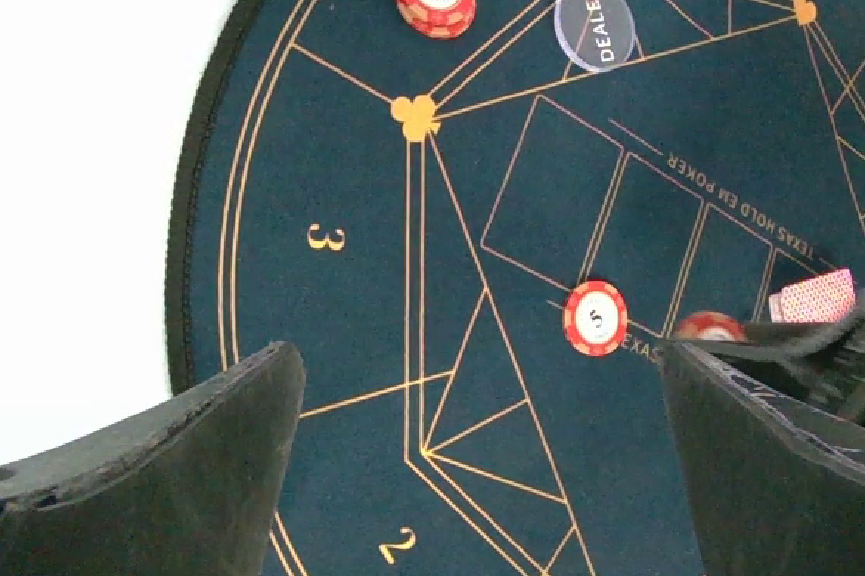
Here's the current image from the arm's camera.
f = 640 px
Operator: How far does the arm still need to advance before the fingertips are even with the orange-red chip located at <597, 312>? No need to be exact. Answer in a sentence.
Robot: Looking down the gripper's axis, the fingertips are behind the orange-red chip located at <597, 312> by 12 cm.
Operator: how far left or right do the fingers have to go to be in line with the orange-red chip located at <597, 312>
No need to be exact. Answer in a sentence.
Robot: Lining my fingers up with the orange-red chip located at <597, 312> takes a sideways move of 6 cm to the right.
